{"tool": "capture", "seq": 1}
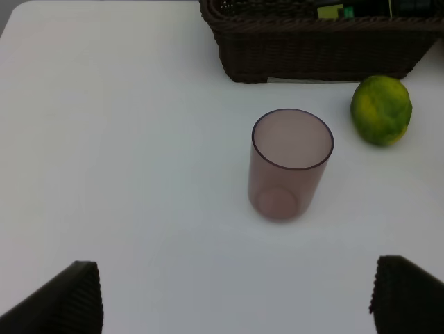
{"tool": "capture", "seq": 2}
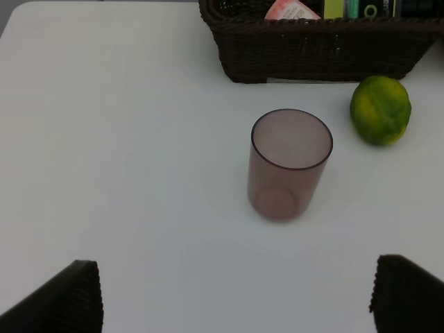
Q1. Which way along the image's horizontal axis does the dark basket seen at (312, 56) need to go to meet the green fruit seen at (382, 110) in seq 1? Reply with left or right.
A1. right

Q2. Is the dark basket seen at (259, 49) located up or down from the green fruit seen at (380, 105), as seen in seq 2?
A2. up

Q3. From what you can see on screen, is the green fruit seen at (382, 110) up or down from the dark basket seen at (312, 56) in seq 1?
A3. down

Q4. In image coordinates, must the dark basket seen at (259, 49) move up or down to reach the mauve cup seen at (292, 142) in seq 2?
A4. down

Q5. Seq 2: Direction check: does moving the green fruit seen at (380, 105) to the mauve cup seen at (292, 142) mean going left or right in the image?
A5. left

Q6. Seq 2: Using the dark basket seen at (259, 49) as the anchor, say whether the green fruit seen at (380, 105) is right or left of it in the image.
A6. right

